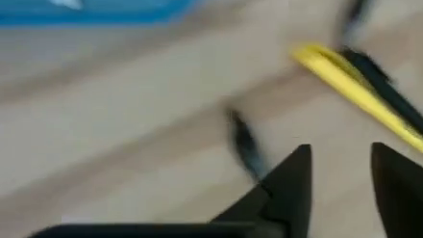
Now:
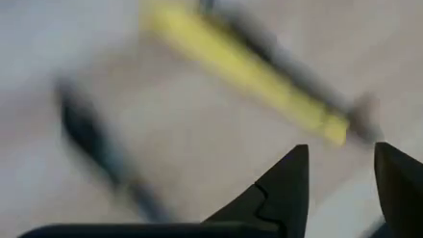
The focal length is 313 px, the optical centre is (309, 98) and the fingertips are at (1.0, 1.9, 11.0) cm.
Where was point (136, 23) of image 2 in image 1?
[284, 61]
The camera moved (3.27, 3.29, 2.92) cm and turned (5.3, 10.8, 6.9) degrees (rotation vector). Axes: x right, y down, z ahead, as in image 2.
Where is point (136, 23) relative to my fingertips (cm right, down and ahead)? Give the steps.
In image 1: (284, 61)
Lens distortion: small
With the camera's turn undone = (284, 61) rotated by (-5.3, -10.8, -6.9) degrees = (221, 96)
Shift in x = 221 - 136 = 85 px
Pixels from centre = 221 - 309 = -88 px
Depth = (focal length * move right - pixels from centre * move ahead) / shift = (313 * 3.27 - (-88) * 2.92) / 85 = (1023.51 - (-256.96)) / 85 = 1280.47 / 85 = 15.1 cm
Right of the camera = (x - centre x) * depth / focal length = (136 - 309) * 15.1 / 313 = -8.3 cm
Down from the camera = (y - centre y) * depth / focal length = (23 - 98) * 15.1 / 313 = -3.6 cm
Offset = (right, down, depth) - fingertips = (-8.3, -3.6, 15.1) - (1.0, 1.9, 11.0) = (-9.3, -5.5, 4.1) cm
Between the fingers? no
